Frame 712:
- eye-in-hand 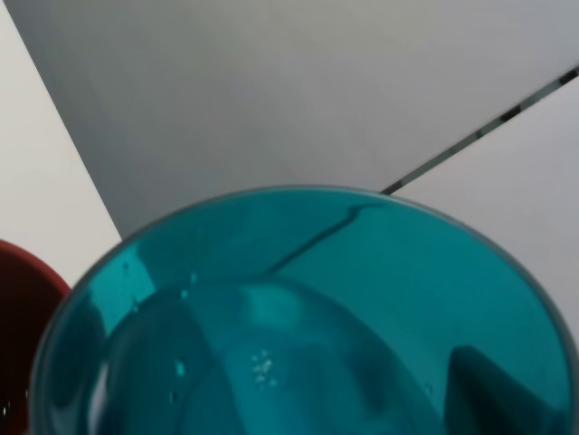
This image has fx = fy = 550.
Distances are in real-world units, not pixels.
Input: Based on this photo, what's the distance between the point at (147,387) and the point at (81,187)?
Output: Best guess: 20.0 cm.
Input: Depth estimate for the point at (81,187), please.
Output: I'd estimate 28.2 cm.
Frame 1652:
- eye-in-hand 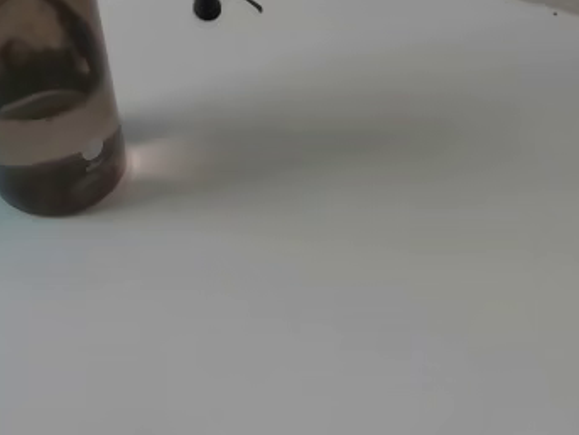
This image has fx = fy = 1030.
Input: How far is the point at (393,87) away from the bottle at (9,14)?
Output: Looks like 20.7 cm.
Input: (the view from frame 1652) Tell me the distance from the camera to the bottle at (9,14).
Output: Estimated at 39.5 cm.
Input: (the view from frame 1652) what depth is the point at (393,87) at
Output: Estimated at 52.4 cm.
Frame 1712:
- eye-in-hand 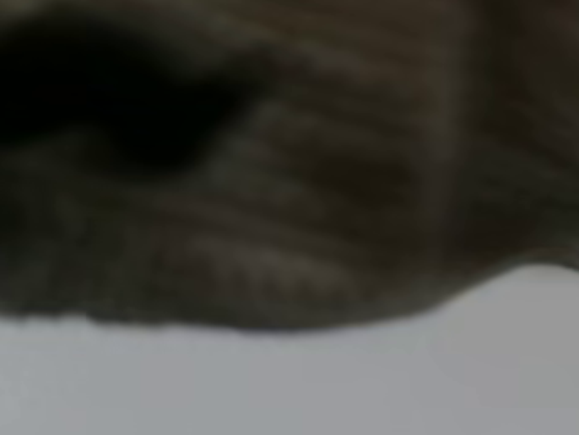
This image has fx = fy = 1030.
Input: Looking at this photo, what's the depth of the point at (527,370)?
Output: 42.2 cm from the camera.
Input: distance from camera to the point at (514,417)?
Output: 40.8 cm, roughly.
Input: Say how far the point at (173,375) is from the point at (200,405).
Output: 1.8 cm or so.
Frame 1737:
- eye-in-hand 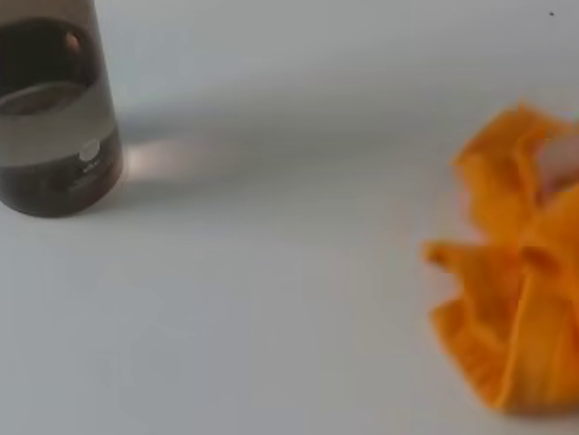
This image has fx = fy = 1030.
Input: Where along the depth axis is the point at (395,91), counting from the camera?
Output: 52.4 cm.
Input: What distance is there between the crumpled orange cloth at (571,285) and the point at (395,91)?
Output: Close to 17.6 cm.
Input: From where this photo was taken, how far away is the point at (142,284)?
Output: That's 44.5 cm.
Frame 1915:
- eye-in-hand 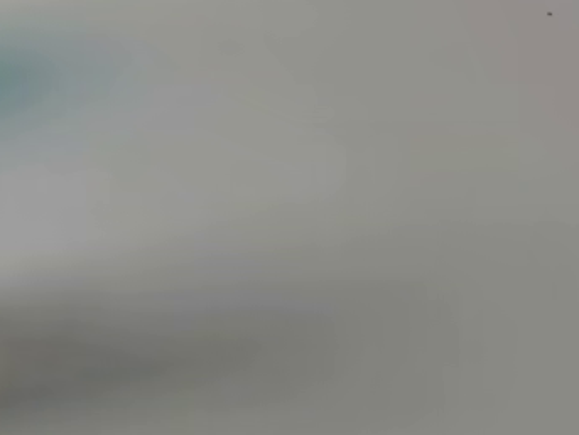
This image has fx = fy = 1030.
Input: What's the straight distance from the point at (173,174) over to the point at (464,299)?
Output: Around 14.8 cm, point to point.
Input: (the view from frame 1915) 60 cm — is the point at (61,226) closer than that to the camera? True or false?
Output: true
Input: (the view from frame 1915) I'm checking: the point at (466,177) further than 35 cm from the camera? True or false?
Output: true
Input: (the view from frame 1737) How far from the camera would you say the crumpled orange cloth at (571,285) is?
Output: The depth is 38.1 cm.
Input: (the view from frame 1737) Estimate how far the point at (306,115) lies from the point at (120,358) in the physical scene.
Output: It's about 15.9 cm.
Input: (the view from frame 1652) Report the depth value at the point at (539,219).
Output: Estimated at 47.1 cm.
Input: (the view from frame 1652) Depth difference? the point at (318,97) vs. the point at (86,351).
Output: 9.5 cm, approximately.
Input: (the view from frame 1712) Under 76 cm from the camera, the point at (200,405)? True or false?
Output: true
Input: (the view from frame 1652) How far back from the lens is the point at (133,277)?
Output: Somewhere near 44.7 cm.
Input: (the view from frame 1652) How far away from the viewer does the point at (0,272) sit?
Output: Approximately 44.8 cm.
